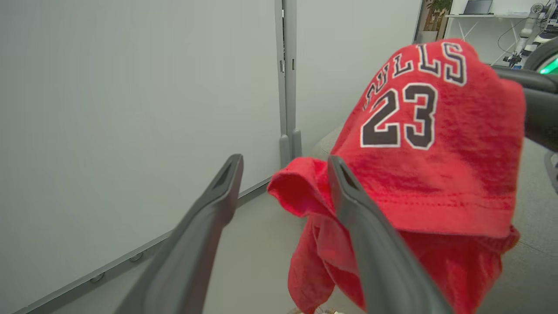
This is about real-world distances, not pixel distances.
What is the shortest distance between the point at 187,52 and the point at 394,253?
0.608 metres

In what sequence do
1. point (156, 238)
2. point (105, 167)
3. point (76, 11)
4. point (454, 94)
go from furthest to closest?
point (156, 238), point (105, 167), point (76, 11), point (454, 94)

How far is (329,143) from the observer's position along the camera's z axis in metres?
0.568

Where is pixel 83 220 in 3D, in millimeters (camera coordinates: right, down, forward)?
(-501, 138, 516)

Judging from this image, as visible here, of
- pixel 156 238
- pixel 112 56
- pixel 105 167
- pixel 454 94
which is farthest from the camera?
pixel 156 238

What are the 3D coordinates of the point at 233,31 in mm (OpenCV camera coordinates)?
(-125, -366, 566)

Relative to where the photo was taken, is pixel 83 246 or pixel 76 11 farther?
pixel 83 246

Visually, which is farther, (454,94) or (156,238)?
(156,238)

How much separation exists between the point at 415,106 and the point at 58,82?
1.954 ft

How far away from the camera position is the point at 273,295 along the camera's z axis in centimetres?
58.1

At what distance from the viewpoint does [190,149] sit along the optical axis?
628 mm

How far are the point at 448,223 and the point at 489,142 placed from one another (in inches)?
1.92

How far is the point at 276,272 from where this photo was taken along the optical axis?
0.638 m

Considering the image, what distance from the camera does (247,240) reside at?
736 mm

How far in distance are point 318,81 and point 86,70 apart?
28.08 inches

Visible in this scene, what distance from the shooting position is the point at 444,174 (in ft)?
0.353

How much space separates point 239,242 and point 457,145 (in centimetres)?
72.1

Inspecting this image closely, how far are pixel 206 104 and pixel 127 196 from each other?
1.090 feet

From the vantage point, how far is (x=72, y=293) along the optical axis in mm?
586

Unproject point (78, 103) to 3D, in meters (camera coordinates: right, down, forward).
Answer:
(-0.424, -0.133, 0.424)

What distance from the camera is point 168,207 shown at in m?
0.660

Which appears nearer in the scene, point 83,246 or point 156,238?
point 83,246

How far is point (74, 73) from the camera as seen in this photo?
15.79 inches
